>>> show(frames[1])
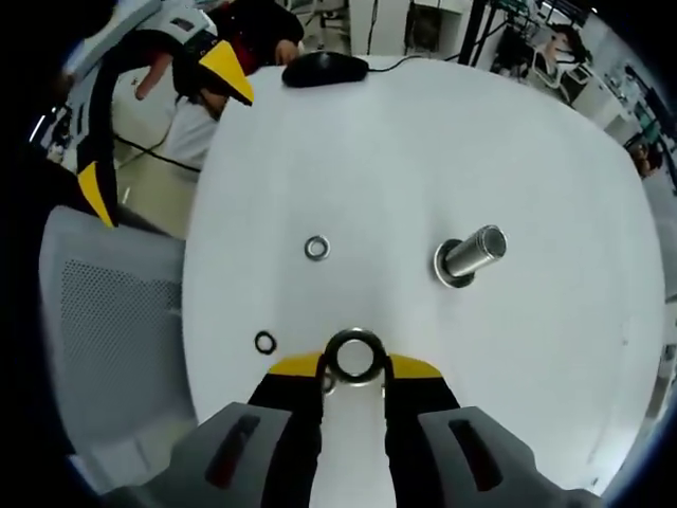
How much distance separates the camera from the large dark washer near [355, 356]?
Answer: Roughly 5.9 inches from the viewpoint.
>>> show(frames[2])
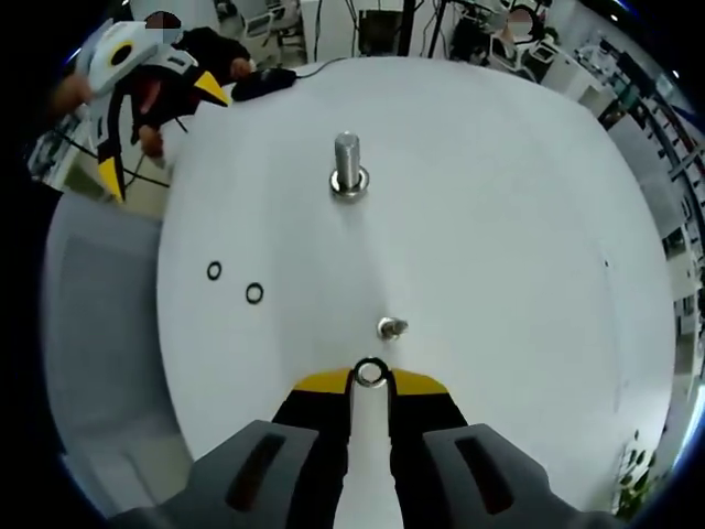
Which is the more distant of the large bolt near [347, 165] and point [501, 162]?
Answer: It's point [501, 162].
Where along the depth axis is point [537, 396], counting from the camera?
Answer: Around 6.3 inches.
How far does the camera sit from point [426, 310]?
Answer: About 7.3 inches from the camera.
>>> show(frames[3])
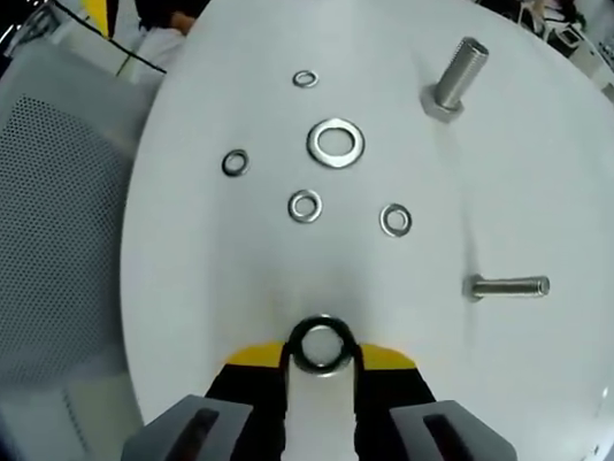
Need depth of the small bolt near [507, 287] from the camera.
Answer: I'd say 3.4 inches.
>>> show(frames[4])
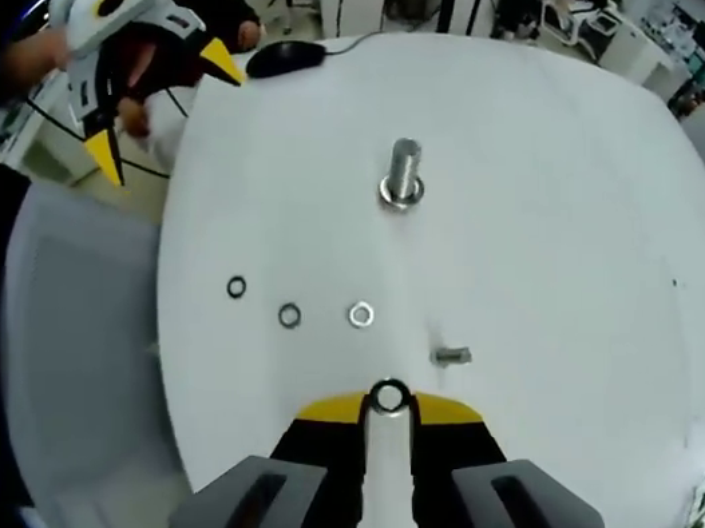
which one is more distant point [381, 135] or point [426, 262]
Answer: That would be point [381, 135].
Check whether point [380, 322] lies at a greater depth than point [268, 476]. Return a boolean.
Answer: true
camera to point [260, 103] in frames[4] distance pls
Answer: Around 11.6 inches.
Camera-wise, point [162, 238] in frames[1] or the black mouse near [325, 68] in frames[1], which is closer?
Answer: I'd say point [162, 238] in frames[1].
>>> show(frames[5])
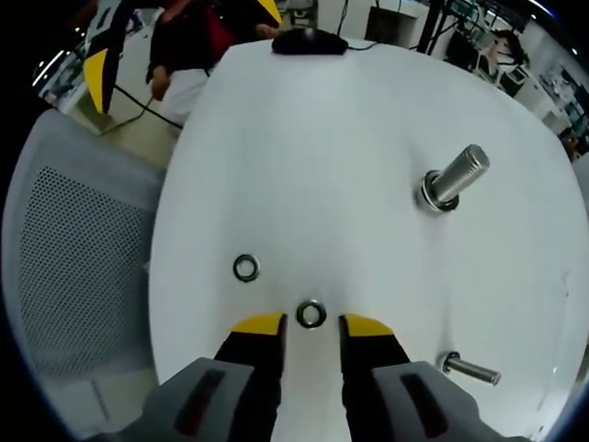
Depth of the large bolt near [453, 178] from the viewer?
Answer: It's roughly 3.9 inches from the lens.
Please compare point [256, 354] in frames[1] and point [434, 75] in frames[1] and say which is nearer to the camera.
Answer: Going with point [256, 354] in frames[1].
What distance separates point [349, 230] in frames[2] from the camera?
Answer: I'd estimate 8.1 inches.
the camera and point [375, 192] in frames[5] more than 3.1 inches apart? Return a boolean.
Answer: true
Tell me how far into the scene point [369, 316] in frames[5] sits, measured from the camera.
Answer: Estimated at 4.6 inches.
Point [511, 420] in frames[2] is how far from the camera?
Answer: Its depth is about 6.1 inches.
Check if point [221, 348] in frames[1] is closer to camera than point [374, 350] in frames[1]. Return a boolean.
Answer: false
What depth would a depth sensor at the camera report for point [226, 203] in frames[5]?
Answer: Point [226, 203] in frames[5] sits about 6.0 inches away.
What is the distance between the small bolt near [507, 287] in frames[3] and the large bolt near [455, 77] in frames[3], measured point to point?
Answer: Estimated: 5.0 inches.
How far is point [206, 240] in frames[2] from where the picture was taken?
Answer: Maybe 8.0 inches.
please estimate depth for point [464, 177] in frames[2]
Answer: Roughly 8.8 inches.
